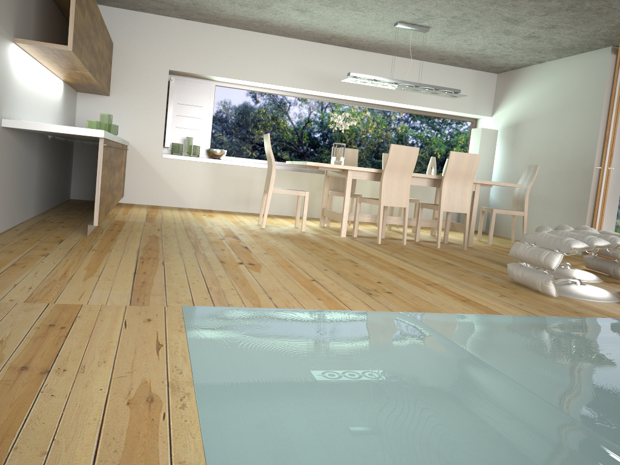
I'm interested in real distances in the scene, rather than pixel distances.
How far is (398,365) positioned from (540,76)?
6.57 meters

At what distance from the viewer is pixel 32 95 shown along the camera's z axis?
4452 millimetres

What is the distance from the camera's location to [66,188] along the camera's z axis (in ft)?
21.2

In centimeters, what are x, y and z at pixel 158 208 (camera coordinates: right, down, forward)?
(-190, -10, 677)

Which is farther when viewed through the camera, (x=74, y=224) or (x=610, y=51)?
(x=610, y=51)

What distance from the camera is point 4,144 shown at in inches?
148

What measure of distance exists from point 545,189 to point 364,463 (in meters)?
6.60

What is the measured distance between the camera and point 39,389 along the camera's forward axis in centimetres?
145

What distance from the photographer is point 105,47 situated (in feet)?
19.6

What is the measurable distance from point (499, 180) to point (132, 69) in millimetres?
5405

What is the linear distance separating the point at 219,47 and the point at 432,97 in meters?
3.20

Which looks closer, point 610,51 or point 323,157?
point 610,51

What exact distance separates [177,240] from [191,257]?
2.50 feet

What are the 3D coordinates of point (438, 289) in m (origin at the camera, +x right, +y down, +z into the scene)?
(0.81, 0.46, 3.40)

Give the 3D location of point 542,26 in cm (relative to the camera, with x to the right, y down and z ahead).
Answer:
(248, -203, 573)

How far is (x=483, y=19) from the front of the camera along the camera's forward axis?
5710mm

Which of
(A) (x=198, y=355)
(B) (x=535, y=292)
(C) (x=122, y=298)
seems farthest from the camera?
(B) (x=535, y=292)

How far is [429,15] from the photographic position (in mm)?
5754

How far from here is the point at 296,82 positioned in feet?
24.5

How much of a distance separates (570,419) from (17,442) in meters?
1.49

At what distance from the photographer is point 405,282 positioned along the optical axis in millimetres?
3529

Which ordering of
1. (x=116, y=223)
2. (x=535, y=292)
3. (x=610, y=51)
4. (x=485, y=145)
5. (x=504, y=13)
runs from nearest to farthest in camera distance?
(x=535, y=292)
(x=116, y=223)
(x=504, y=13)
(x=610, y=51)
(x=485, y=145)

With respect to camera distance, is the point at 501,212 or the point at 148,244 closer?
the point at 148,244
